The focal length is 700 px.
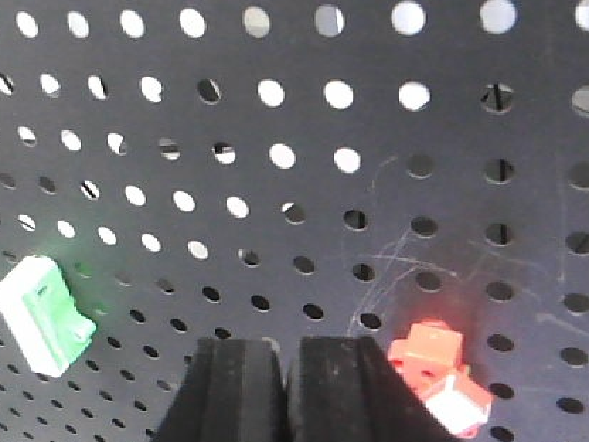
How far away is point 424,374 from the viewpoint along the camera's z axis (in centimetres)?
18.2

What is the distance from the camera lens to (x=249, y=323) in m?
0.210

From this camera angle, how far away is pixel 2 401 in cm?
32.2

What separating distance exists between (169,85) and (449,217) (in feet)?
0.240

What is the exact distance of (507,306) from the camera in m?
0.172

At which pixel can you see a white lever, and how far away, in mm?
[455, 405], 180 mm

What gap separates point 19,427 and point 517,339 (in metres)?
0.251

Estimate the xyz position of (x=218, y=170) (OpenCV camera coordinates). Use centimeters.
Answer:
(-1.9, -1.3, 17.7)

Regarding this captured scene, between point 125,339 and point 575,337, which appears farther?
point 125,339

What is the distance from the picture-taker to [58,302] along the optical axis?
229 millimetres

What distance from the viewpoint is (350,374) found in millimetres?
104

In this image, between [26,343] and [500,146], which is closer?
[500,146]

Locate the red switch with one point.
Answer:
[439, 374]

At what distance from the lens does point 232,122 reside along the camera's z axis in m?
0.166

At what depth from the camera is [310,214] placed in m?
0.176

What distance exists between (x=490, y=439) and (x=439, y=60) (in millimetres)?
116

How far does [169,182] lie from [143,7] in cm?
4.8

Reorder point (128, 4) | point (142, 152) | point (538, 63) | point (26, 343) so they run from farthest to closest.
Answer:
point (26, 343)
point (142, 152)
point (128, 4)
point (538, 63)

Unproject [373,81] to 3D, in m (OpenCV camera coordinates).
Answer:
(0.017, -0.029, 0.146)

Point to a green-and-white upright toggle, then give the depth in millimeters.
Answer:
(41, 315), 225 millimeters
